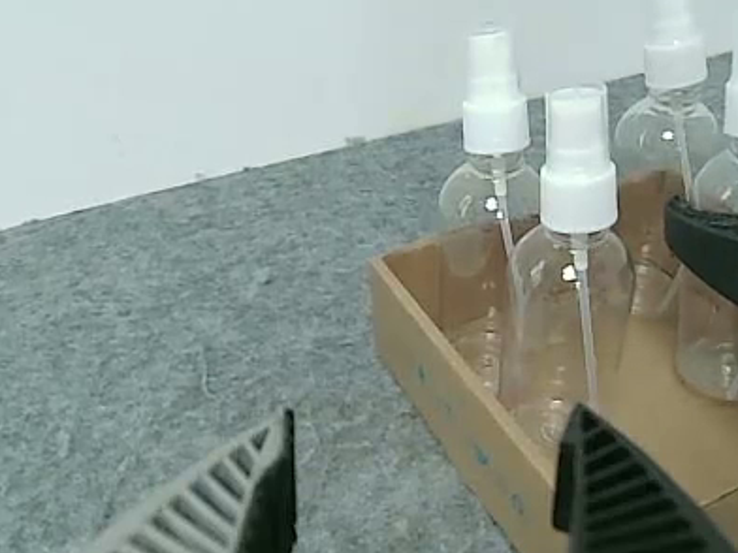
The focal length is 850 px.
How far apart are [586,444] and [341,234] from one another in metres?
0.281

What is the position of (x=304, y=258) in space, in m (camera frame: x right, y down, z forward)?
(-0.029, -0.008, 0.384)

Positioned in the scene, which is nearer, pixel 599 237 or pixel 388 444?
pixel 599 237

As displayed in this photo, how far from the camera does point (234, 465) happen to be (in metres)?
0.115

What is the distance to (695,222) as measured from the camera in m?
0.253

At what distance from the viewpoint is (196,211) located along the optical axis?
42.2cm

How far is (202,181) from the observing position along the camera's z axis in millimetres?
458

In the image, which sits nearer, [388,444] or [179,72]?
[388,444]

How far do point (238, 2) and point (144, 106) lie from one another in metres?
0.071

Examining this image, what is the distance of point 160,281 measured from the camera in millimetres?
378

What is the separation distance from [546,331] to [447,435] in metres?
0.049

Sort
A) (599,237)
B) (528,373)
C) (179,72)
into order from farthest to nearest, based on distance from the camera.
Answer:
(179,72) → (528,373) → (599,237)

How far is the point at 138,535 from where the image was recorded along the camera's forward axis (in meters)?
0.101

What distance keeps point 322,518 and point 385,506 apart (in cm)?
2.1

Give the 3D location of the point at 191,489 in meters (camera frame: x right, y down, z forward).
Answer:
(-0.023, 0.028, 0.110)

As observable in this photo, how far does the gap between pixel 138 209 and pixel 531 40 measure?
0.248m

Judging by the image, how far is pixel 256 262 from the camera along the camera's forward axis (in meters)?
0.384

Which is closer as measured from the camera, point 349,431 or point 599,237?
point 599,237

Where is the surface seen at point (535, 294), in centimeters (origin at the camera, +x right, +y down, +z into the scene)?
(5.2, 0.6, 26.3)

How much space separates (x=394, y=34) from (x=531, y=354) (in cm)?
24.8

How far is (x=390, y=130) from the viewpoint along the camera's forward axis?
49.0cm

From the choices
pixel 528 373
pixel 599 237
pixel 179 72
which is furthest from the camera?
pixel 179 72

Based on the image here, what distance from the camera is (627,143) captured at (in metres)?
0.329
